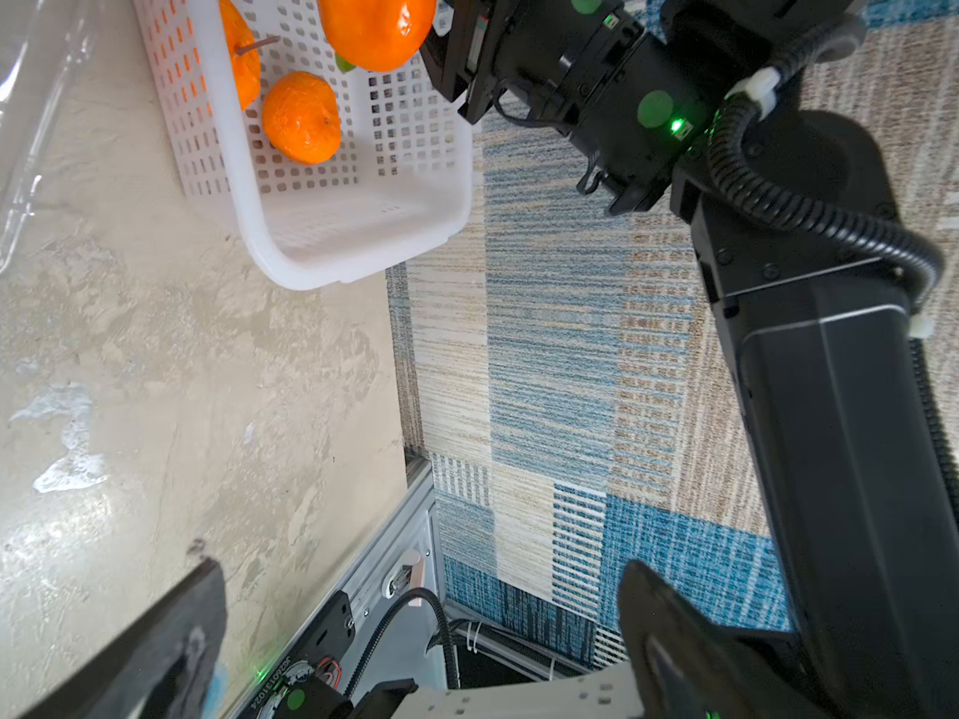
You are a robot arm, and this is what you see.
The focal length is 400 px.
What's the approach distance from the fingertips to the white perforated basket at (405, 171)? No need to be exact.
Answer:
36 cm
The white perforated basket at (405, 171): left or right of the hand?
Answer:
Left
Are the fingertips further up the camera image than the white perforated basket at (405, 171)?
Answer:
No
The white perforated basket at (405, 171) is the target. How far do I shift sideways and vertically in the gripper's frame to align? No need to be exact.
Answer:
Left by 2 cm, up by 6 cm
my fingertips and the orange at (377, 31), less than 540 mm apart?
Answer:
Yes
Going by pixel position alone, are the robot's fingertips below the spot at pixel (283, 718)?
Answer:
No
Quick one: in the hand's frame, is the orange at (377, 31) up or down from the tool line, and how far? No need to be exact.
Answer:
Up by 13 cm
